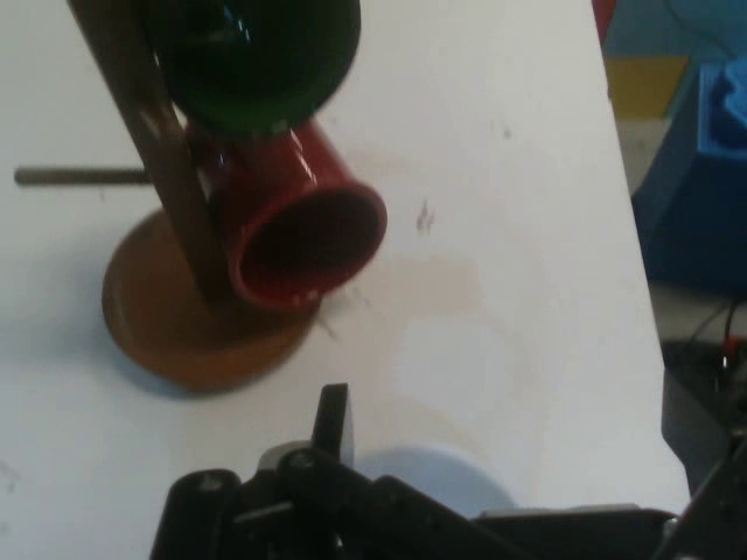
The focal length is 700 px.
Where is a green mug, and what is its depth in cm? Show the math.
Pixel: (250, 67)
Opposite edges: (161, 68), (349, 68)
Size in the image = 349 - 161 = 188 px
True size ~ 8.3 cm
Distance from the camera = focal length * true size / size in the image = 700 * 8.3 / 188 = 30.9 cm
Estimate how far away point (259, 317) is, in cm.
46.6
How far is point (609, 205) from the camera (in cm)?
52.8
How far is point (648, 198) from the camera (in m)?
1.114
